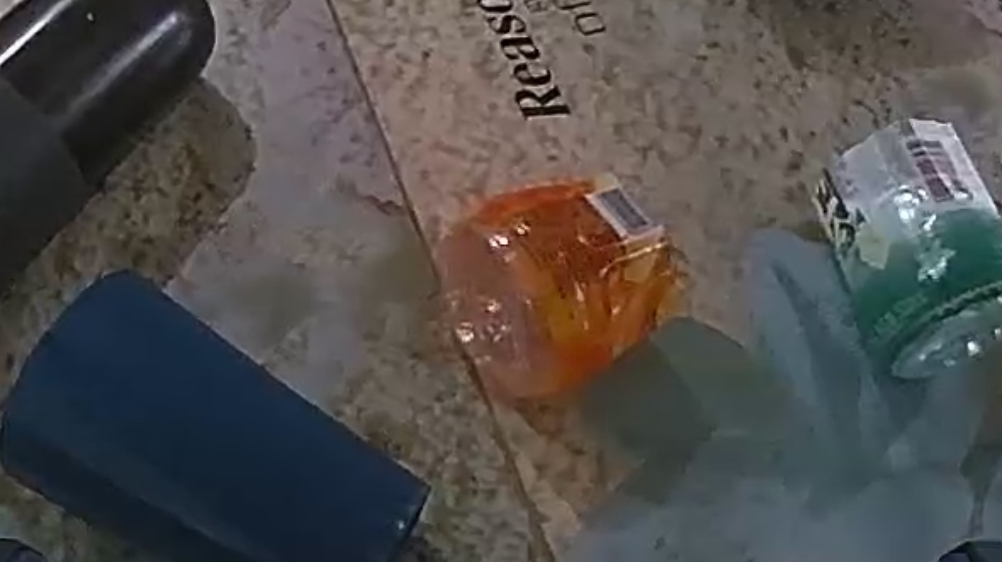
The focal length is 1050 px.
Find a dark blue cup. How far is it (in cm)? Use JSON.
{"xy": [211, 450], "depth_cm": 27.3}
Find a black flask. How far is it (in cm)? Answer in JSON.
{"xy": [7, 162], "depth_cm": 31.5}
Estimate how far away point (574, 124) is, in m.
0.418
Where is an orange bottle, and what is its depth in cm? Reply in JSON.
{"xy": [568, 289], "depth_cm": 31.0}
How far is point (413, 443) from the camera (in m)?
0.345
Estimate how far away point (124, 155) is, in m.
0.372
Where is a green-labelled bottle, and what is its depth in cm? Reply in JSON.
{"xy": [924, 247], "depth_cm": 33.4}
